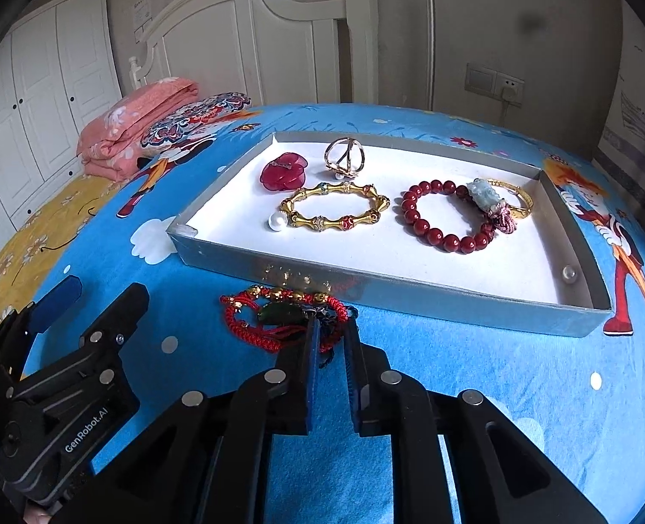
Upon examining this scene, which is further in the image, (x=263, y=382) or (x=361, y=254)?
(x=361, y=254)

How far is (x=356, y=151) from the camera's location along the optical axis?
246 millimetres

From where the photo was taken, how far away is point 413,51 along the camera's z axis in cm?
54.9

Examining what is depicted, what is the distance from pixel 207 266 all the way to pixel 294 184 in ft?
0.333

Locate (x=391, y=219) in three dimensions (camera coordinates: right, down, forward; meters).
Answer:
(0.051, -0.032, 0.190)

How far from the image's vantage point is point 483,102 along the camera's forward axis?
550 millimetres

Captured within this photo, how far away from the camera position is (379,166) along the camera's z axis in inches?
9.24

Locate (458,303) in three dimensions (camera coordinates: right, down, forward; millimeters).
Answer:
(66, 20, 115)

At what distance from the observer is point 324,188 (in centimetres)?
21.2

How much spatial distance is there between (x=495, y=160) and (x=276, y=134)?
22.9 cm

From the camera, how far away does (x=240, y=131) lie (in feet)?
1.207

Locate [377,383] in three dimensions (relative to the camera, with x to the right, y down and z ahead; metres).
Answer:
(0.017, 0.037, 0.074)

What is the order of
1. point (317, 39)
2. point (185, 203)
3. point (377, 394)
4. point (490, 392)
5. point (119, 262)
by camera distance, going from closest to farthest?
point (377, 394) < point (490, 392) < point (119, 262) < point (185, 203) < point (317, 39)

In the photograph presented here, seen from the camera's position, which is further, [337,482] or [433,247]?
[433,247]

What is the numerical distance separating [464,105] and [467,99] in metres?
0.024

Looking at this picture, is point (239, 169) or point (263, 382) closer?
point (263, 382)

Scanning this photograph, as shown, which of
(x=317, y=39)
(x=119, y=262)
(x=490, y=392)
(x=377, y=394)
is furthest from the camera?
(x=317, y=39)

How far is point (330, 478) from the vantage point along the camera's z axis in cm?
8.5

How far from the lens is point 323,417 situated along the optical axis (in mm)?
106

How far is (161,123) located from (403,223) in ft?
2.581

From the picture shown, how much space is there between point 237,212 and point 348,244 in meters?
0.101

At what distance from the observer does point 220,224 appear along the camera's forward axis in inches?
8.02

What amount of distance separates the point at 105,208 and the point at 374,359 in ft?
1.295
